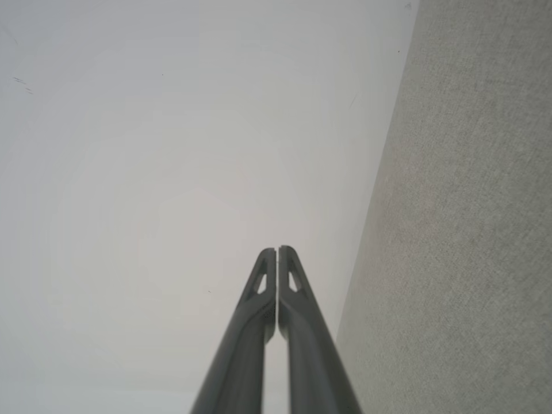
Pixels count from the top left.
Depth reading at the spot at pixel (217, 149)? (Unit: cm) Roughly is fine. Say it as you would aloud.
fifty-nine centimetres
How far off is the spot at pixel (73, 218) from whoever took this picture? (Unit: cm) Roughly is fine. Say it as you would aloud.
sixty-seven centimetres
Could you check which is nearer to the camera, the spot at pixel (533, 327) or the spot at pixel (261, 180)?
the spot at pixel (533, 327)
